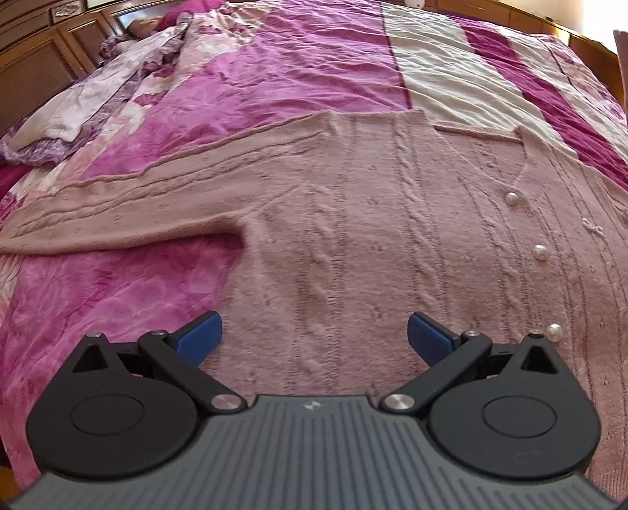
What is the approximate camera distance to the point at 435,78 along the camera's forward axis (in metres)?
0.461

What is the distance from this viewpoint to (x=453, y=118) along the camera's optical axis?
0.354 metres

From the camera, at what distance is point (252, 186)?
24.5cm

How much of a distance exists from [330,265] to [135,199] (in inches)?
7.95

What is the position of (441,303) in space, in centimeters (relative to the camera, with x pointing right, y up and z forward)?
(8.3, -3.8, 17.7)

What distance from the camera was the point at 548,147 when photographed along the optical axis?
0.951ft

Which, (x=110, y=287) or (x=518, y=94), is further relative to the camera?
(x=518, y=94)

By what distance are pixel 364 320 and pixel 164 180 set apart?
235mm

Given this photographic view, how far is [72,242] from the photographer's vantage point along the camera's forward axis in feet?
0.679

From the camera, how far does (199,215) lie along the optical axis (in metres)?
0.223

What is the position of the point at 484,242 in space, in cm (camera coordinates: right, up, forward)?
(13.3, 0.3, 20.4)

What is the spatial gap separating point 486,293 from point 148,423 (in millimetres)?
202

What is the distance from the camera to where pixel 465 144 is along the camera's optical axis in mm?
303

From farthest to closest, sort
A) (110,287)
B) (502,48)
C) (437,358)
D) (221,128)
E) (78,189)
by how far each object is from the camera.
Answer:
(502,48)
(221,128)
(78,189)
(110,287)
(437,358)

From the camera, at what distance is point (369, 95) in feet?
1.323

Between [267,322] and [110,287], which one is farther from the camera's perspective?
[110,287]

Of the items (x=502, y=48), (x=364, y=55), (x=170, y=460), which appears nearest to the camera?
(x=170, y=460)

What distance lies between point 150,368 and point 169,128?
1.311ft

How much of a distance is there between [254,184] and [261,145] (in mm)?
68

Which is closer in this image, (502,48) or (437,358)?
(437,358)

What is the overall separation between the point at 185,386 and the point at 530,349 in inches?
4.05

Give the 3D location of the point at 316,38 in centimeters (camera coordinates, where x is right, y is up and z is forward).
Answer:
(0.8, 59.1, 68.7)

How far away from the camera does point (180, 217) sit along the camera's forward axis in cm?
22.5
